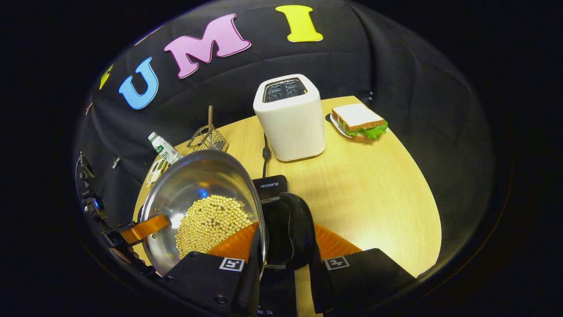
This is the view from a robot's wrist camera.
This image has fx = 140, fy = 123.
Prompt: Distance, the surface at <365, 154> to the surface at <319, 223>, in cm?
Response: The distance is about 20 cm.

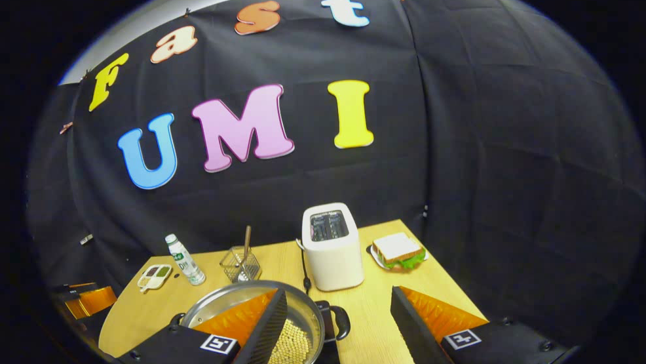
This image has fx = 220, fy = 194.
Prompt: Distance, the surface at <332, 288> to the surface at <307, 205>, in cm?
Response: The distance is about 48 cm.

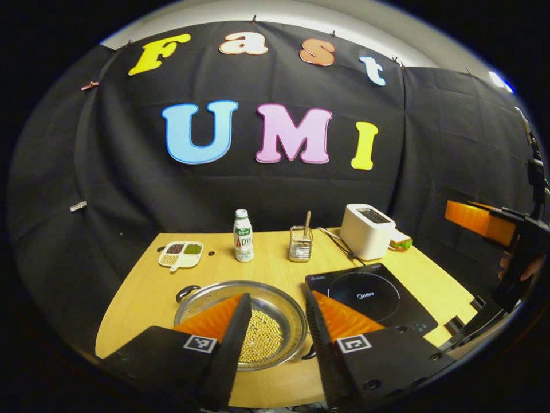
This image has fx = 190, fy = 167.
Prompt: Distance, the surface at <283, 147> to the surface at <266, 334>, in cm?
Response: The distance is about 79 cm.

